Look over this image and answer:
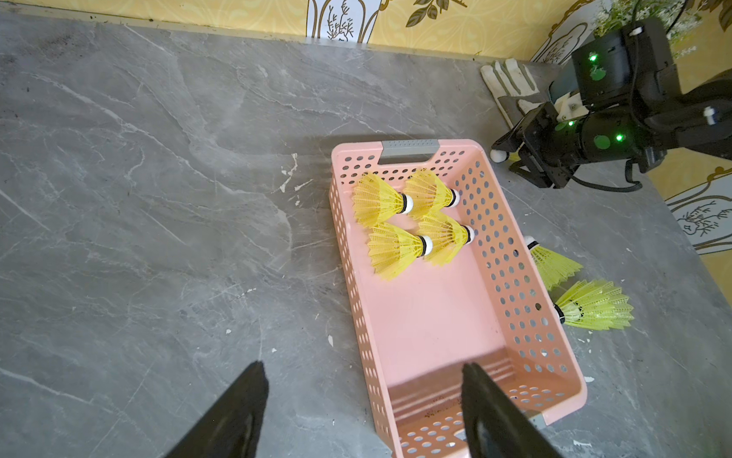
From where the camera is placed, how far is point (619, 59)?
0.934ft

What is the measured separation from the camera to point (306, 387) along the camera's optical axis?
295 mm

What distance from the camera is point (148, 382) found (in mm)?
261

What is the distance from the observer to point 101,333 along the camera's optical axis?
26.2 centimetres

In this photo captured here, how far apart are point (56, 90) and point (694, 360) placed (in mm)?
958

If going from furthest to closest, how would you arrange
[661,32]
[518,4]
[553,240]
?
[518,4] → [553,240] → [661,32]

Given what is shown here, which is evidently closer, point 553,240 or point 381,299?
point 381,299

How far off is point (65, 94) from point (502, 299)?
59.1 cm

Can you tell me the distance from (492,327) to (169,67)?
551mm

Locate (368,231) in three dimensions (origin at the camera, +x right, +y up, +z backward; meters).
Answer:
(0.002, -0.003, -0.375)

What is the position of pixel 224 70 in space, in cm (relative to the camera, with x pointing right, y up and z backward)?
(-21.0, 22.0, -40.7)

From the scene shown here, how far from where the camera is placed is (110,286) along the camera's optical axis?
277mm

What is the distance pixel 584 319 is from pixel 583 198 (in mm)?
242

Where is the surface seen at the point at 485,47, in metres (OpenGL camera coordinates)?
(0.266, 0.381, -0.629)

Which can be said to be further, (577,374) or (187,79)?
(187,79)

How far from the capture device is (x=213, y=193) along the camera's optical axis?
338 millimetres

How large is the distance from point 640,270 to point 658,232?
11.9cm

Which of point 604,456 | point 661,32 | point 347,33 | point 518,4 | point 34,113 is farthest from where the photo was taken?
point 518,4

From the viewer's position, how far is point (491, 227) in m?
0.38

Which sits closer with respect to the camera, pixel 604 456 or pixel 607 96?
pixel 607 96

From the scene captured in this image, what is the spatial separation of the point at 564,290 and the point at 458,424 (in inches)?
10.77

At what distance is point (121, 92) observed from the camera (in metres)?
0.35

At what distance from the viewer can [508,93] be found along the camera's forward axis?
0.58m
